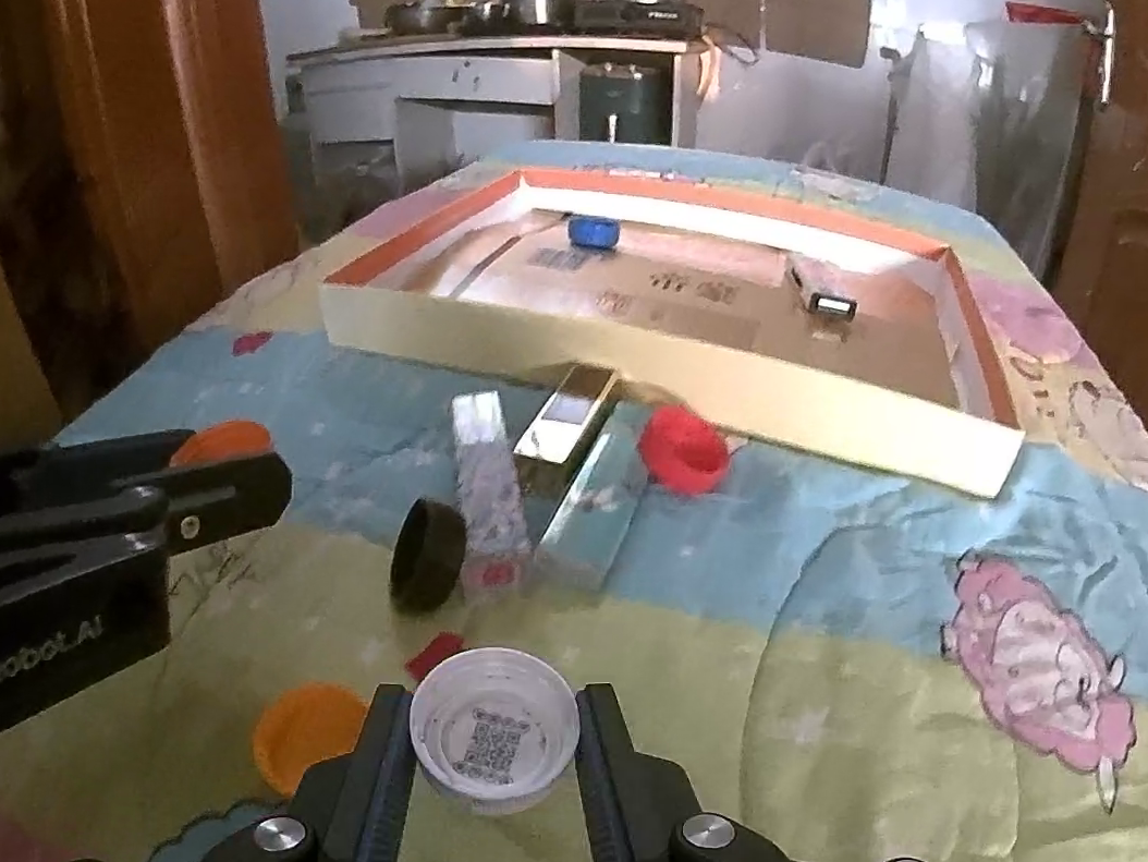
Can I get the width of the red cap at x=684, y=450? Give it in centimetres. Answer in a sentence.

The real-world width of the red cap at x=684, y=450 is close to 3.0 centimeters.

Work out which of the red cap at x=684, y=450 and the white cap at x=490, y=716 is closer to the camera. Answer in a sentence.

In the comparison between the red cap at x=684, y=450 and the white cap at x=490, y=716, the closer to the camera is the white cap.

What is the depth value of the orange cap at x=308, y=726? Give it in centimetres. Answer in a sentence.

The camera is separated from the orange cap at x=308, y=726 by 15.4 centimeters.

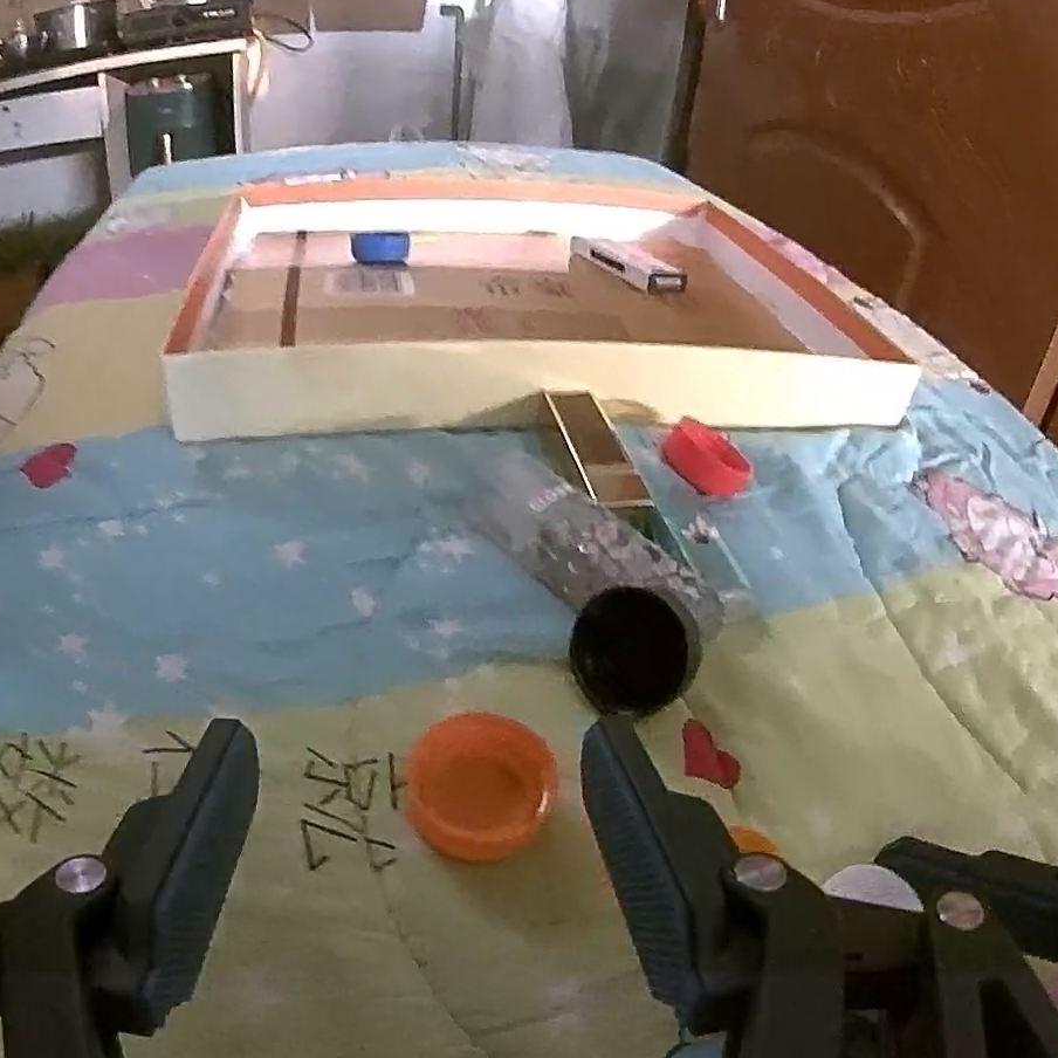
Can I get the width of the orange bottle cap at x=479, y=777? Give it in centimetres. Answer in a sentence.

The real-world width of the orange bottle cap at x=479, y=777 is close to 3.0 centimeters.

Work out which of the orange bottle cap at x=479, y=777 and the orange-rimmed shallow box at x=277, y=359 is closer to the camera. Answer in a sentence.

In the comparison between the orange bottle cap at x=479, y=777 and the orange-rimmed shallow box at x=277, y=359, the closer to the camera is the orange bottle cap.

